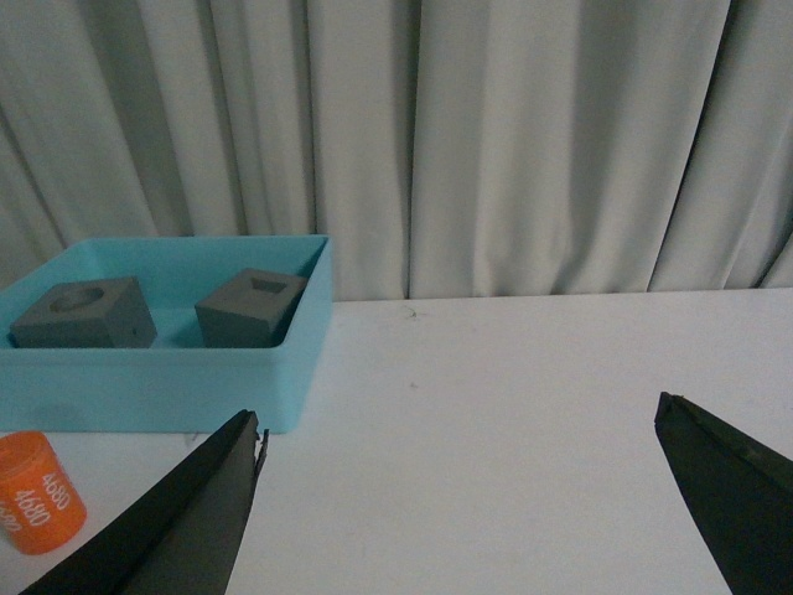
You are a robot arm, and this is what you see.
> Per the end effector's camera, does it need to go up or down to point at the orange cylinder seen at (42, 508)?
Down.
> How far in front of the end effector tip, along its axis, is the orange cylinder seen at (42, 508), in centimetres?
15.3 cm.
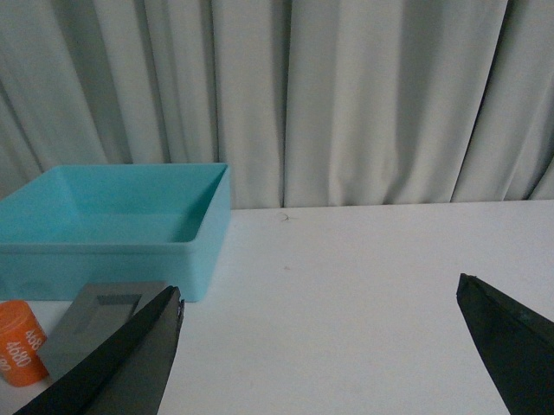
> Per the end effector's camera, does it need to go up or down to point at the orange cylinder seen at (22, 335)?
Down.
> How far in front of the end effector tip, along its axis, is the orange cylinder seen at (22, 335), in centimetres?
15.6 cm.
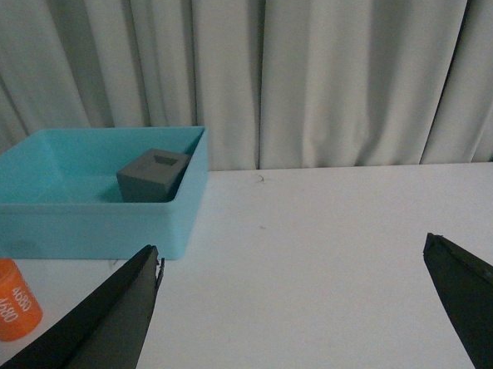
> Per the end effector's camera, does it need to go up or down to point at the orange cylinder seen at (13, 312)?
Down.
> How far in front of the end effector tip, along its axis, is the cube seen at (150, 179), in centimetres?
33.7 cm.
